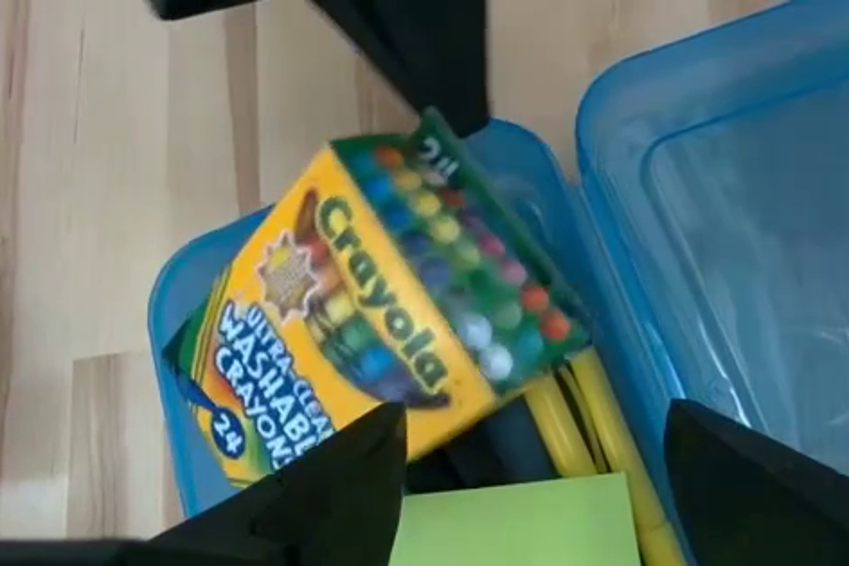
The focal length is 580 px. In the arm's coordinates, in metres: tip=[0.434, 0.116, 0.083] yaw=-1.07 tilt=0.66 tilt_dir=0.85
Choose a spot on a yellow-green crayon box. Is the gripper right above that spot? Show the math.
Yellow-green crayon box: pixel (294, 338)
Going straight down, the gripper lands at: (578, 442)
Gap right in the picture ~ -0.069 m
Gap up in the picture ~ 0.025 m
Picture right, in the arm's axes = (cos(yaw), sin(yaw)) = (cos(-1.07), sin(-1.07)) = (0.480, -0.877)
Picture up, in the arm's axes = (-sin(yaw), cos(yaw)) = (0.877, 0.480)
Move = gap right * picture right + gap up * picture up = -0.069 * (0.480, -0.877) + 0.025 * (0.877, 0.480) = (-0.011, 0.073) m
Target = tip + move = (0.434, 0.116) + (-0.011, 0.073) = (0.423, 0.189) m
Length of the move = sqrt((-0.011)**2 + 0.073**2) = 0.074 m
Lined up (within 0.02 m)? 0.074 >= 0.02, so no
